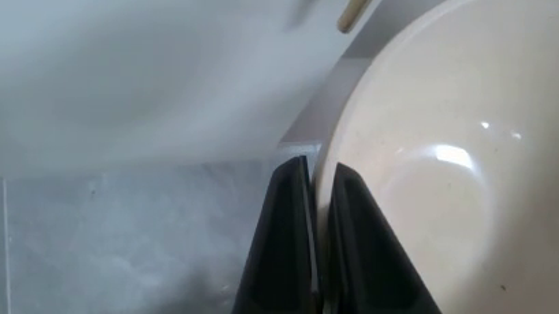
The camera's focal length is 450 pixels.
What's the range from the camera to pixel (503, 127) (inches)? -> 6.8
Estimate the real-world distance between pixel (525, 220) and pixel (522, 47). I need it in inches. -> 2.8
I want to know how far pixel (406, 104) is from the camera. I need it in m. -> 0.157
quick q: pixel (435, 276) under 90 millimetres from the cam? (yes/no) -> no
